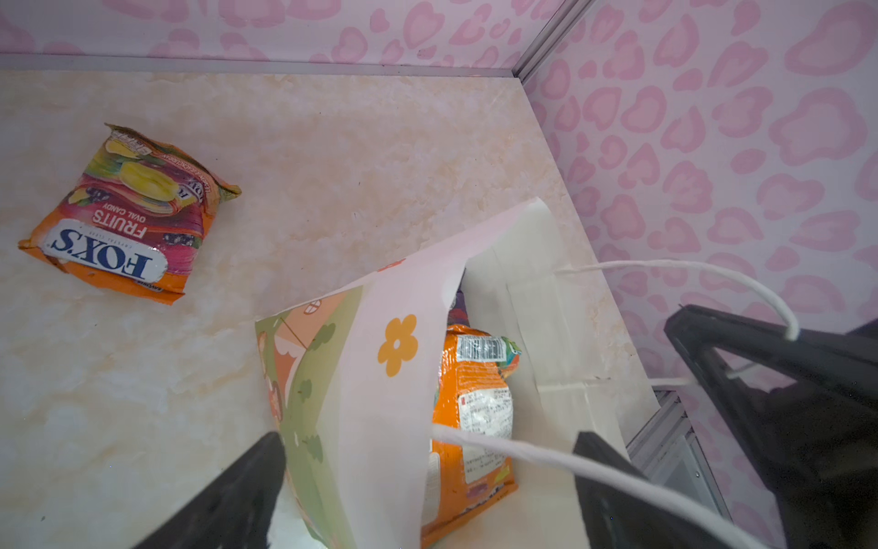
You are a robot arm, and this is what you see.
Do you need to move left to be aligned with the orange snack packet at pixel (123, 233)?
yes
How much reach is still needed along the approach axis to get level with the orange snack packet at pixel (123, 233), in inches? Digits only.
7.6
